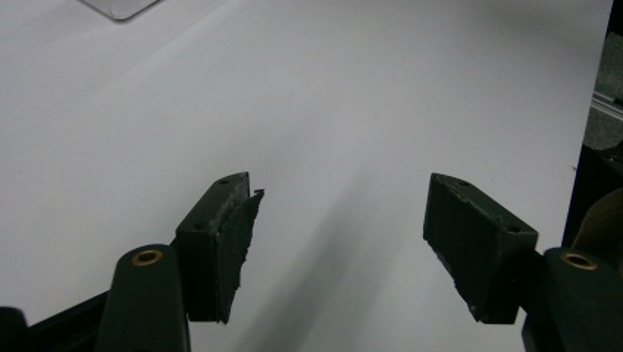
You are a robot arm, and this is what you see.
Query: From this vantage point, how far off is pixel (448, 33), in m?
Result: 0.255 metres
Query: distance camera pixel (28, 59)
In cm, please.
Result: 20.5 centimetres
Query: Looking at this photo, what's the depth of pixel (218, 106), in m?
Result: 0.200 metres
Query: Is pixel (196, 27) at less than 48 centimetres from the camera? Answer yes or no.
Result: Yes
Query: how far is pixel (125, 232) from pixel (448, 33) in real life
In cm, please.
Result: 26.7 centimetres
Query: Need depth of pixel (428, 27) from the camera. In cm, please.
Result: 25.6 centimetres
